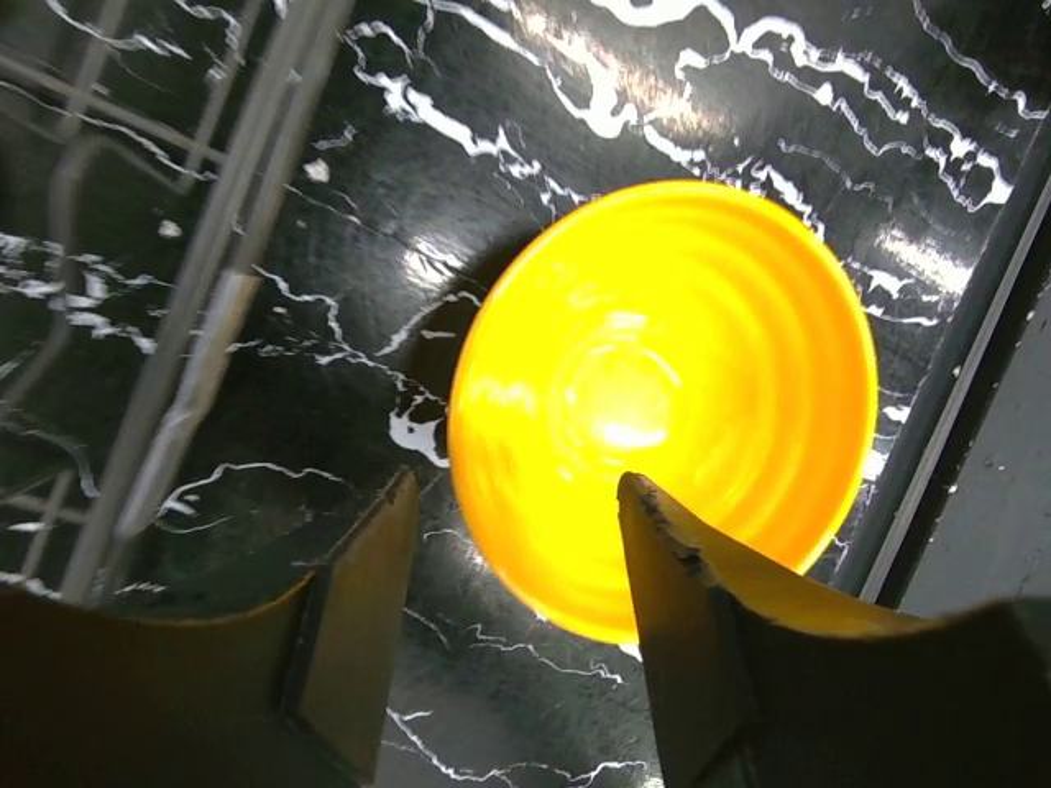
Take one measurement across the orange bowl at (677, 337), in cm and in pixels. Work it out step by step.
Real size: about 12.5 cm
Edges: (453, 487), (865, 318)
Size in the image = sqrt((865 - 453)^2 + (487 - 318)^2) = 445 px
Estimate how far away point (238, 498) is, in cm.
21.2
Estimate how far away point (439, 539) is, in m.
0.23
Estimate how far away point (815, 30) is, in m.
0.24
